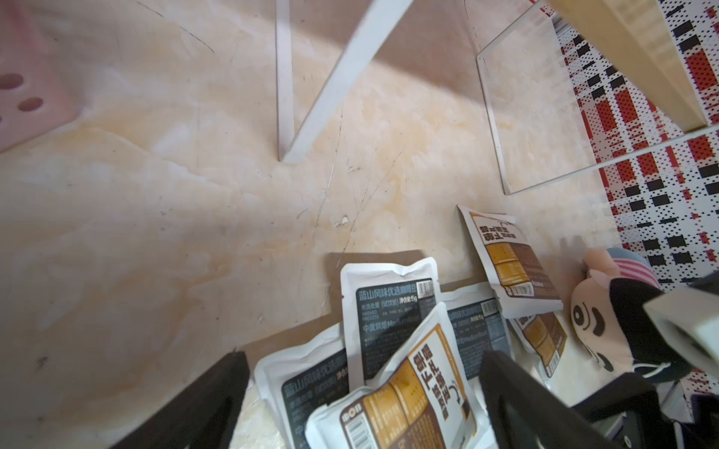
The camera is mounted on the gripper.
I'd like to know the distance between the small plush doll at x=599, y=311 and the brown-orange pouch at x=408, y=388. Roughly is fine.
Somewhere around 11 inches.
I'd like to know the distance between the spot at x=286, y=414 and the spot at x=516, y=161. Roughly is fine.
Somewhere around 15 inches.
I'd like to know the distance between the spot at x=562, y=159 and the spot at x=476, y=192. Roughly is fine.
Somewhere around 11 inches.
